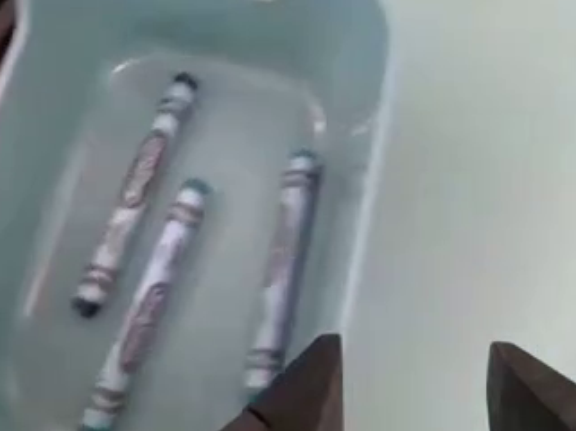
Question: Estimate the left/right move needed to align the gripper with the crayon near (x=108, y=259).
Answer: 93 millimeters to the left

